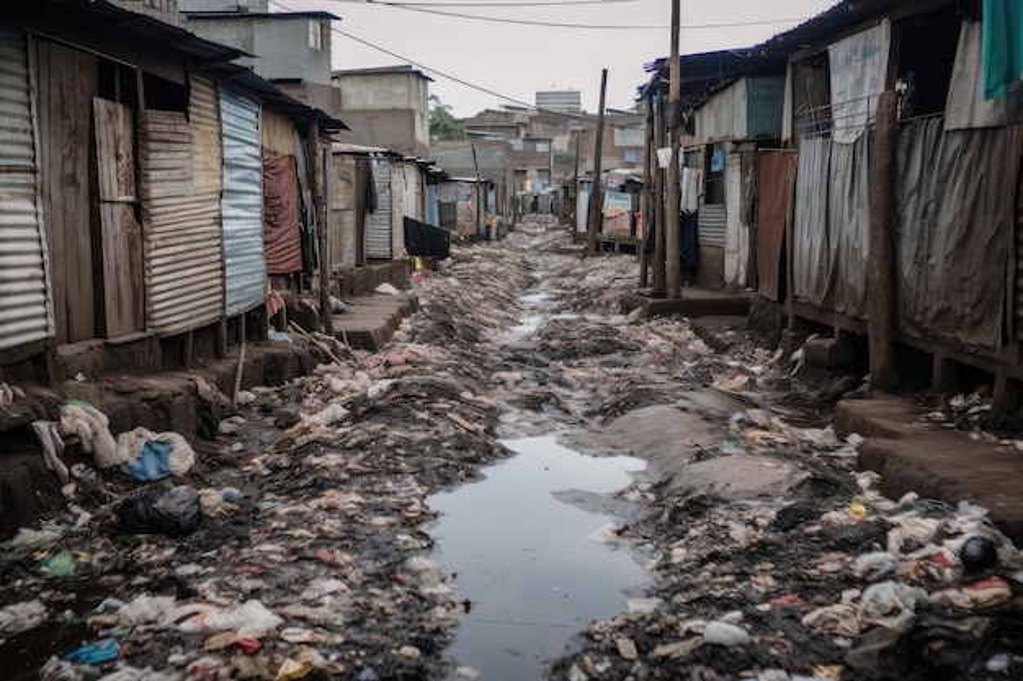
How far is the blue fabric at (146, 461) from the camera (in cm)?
633.6
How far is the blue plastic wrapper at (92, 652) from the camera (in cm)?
388.6
